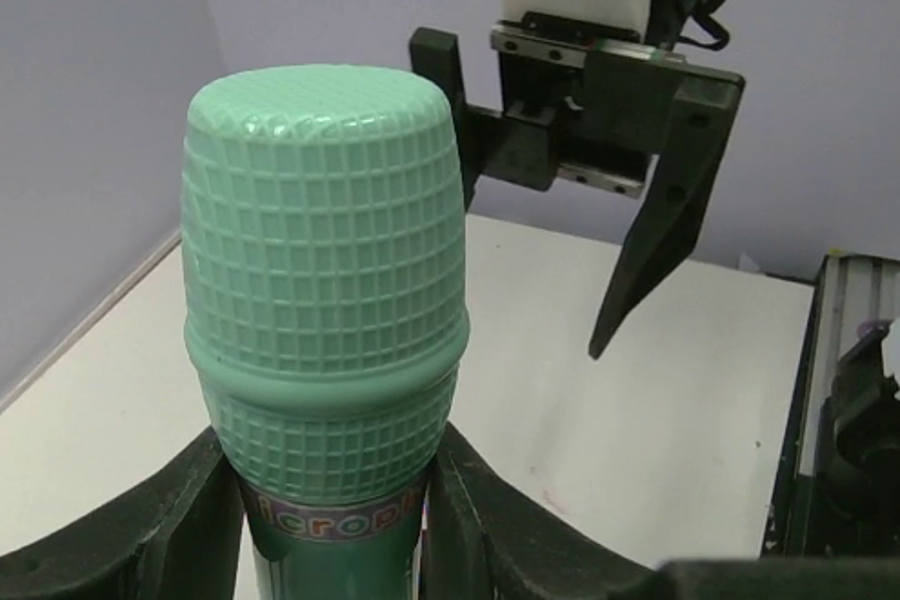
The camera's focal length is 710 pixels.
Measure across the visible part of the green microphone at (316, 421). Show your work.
Actual size ≈ 3.8 cm
Edges: (213, 426), (446, 416)
Size in the image = √((446 - 213)² + (426 - 416)²) = 233 px
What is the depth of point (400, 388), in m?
0.105
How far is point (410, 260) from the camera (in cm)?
9.8
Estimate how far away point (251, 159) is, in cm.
8.9
